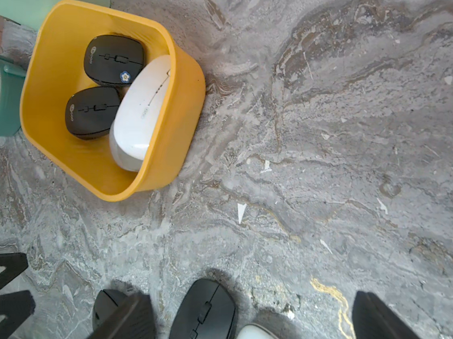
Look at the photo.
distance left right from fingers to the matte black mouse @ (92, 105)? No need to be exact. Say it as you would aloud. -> left twenty centimetres
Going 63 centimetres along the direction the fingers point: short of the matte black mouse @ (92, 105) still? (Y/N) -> N
